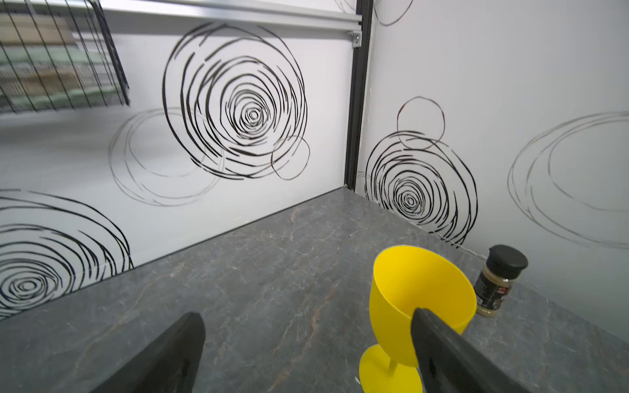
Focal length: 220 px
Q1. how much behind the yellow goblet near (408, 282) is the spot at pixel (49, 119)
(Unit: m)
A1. 0.103 m

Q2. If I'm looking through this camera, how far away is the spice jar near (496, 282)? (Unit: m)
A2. 0.315 m

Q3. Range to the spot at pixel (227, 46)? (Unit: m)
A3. 0.437 m

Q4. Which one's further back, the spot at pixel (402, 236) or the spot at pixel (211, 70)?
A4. the spot at pixel (402, 236)

